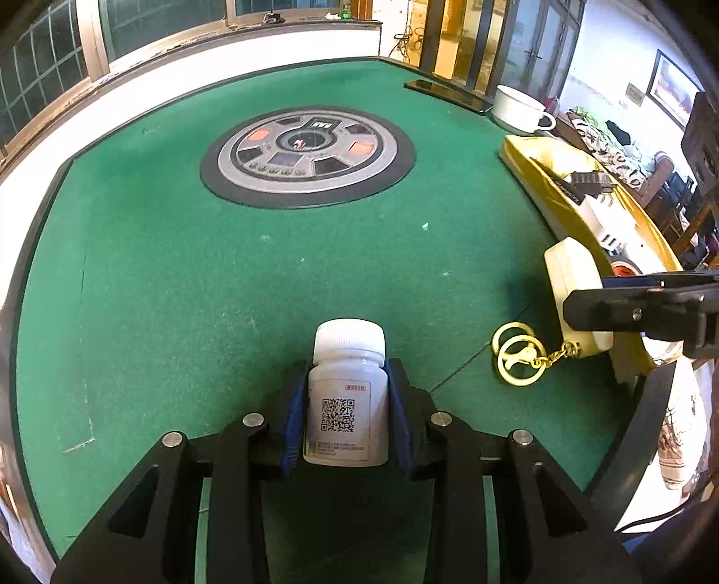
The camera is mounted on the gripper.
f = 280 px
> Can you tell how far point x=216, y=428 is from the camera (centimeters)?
12.7 cm
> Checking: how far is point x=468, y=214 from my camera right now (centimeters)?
22.3 cm
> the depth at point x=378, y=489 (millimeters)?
115 mm
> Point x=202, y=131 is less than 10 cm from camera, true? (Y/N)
N
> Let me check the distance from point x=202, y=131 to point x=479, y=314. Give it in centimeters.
40.7 cm
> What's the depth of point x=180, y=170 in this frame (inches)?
9.9 in
